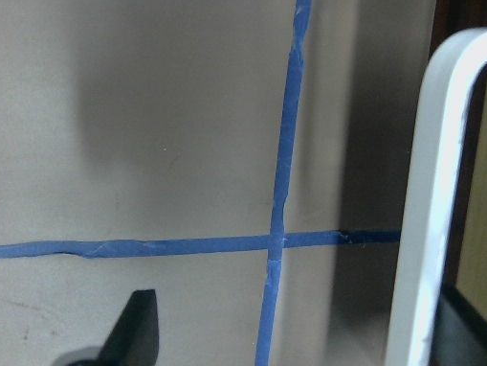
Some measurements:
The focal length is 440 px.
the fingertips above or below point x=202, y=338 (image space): above
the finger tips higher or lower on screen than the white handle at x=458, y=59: lower
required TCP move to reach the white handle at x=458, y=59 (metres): right 0.07, up 0.09, forward 0.03
